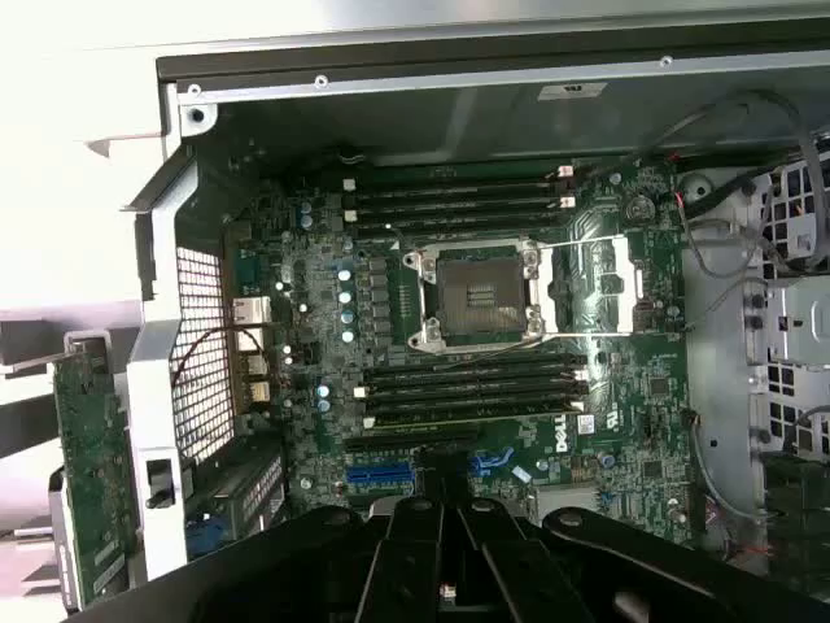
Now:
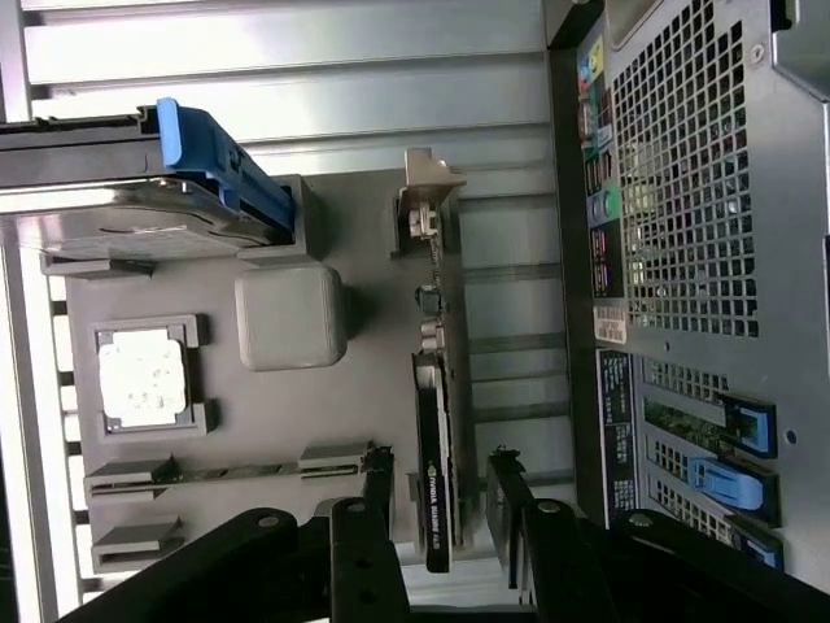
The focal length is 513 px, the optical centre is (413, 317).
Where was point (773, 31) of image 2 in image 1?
[144, 300]
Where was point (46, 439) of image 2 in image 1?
out of view
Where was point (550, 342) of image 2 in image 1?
hidden
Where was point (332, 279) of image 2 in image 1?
out of view
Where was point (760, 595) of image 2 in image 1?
on the gripper
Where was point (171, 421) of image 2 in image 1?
out of view
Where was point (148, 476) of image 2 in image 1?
out of view
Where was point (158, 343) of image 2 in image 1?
out of view
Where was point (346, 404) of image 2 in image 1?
hidden
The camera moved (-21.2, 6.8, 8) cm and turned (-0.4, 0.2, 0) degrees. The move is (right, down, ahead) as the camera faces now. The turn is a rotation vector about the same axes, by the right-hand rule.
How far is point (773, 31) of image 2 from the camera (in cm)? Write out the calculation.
In image 1: (144, 300)
Lens distortion: small
Without the rotation = (144, 300) rotated by (0.4, -0.2, 0) degrees = (142, 296)
Disparity in x = 142 − 773 = -631 px
Pixels from centre = 142 − 413 = -271 px
Depth = (focal length × move right − pixels from centre × move ahead) / disparity = (513 × (-21.2) − (-271) × 8) / (-631) = (-10875.6 − (-2168)) / (-631) = -8707.6 / (-631) = 13.8 cm
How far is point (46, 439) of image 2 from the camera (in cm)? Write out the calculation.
In image 1: out of view, so can't triangulate
Depth ≈ 28.7 cm
